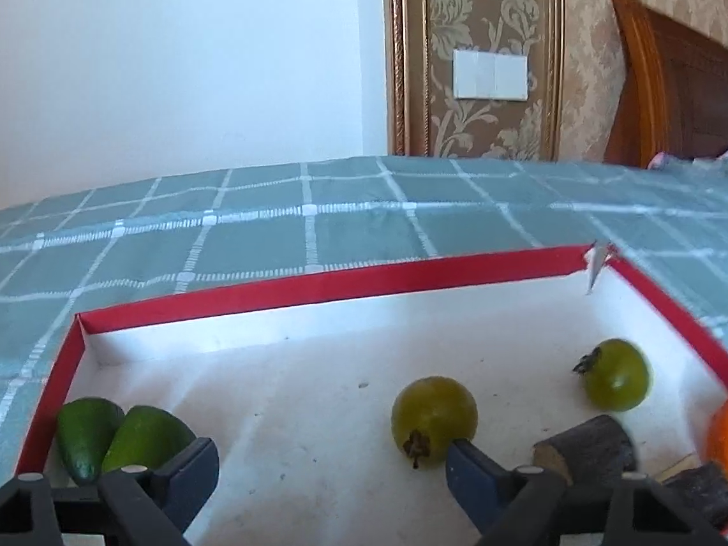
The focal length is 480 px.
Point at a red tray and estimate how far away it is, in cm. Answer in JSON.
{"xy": [346, 281], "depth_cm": 25.1}
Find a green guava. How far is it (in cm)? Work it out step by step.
Location: (431, 418)
Edge pixels: (396, 445), (468, 390)
Apparent span = √((468 − 396)² + (445 − 390)²) = 91 px
Real span ≈ 3.4 cm
Distance from the camera = focal length × real span / apparent span = 480 × 3.4 / 91 = 17.9 cm
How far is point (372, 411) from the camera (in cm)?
21.0
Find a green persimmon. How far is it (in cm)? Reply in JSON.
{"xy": [616, 374], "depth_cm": 18.7}
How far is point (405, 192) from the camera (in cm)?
45.4
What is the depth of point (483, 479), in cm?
10.9
